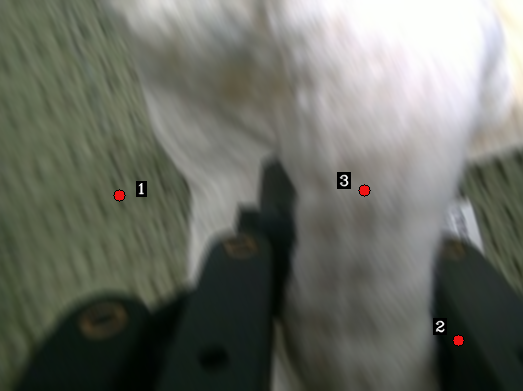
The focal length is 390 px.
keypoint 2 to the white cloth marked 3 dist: 2.9 centimeters
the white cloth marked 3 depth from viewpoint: 6.3 centimeters
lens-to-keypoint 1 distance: 17.8 centimeters
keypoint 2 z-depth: 5.9 centimeters
